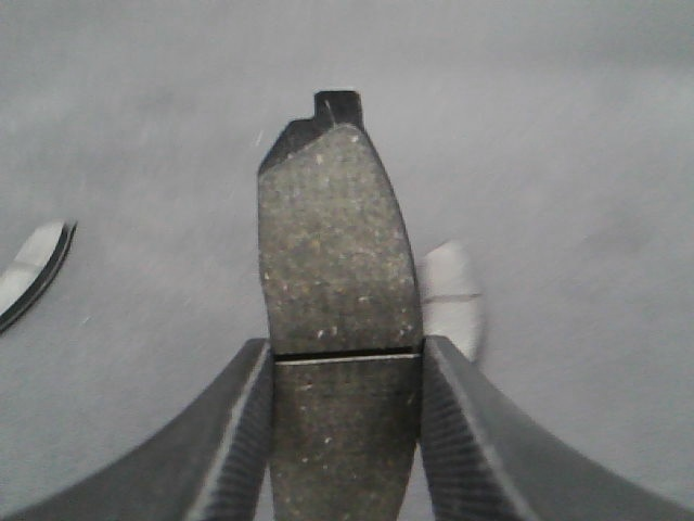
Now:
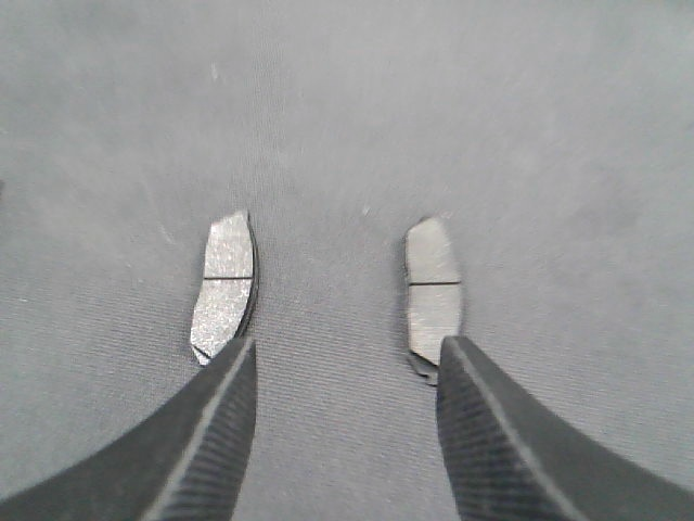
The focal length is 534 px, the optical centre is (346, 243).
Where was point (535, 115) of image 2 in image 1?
[544, 159]
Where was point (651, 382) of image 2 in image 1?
[669, 389]
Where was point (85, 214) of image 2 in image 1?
[144, 249]
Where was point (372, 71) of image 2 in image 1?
[396, 129]
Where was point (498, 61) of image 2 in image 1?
[508, 117]
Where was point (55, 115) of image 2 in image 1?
[125, 173]
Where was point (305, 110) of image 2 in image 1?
hidden
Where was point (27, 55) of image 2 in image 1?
[106, 129]
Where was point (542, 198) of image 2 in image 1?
[553, 227]
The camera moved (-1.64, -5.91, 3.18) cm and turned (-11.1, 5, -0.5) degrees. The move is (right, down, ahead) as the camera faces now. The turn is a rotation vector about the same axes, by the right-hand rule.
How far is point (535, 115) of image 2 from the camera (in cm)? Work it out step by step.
Same point in image 1: (544, 159)
Lens distortion: small
With the camera's turn undone = (544, 159) rotated by (11.1, -5, 0.5) degrees = (502, 54)
Parallax in y = 54 - 115 = -61 px
Pixels from centre = 54 - 243 = -189 px
Depth = (focal length * move down - pixels from centre * move ahead) / parallax = (534 * (-5.91) - (-189) * 3.18) / (-61) = (-3155.94 - (-601.02)) / (-61) = -2554.92 / (-61) = 41.9 cm
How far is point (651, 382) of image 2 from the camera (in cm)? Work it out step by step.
Same point in image 1: (669, 389)
Lens distortion: small
With the camera's turn undone = (669, 389) rotated by (11.1, -5, 0.5) degrees = (599, 280)
Parallax in y = 280 - 382 = -102 px
Pixels from centre = 280 - 243 = 37 px
Depth = (focal length * move down - pixels from centre * move ahead) / parallax = (534 * (-5.91) - 37 * 3.18) / (-102) = (-3155.94 - 117.66) / (-102) = -3273.6 / (-102) = 32.1 cm
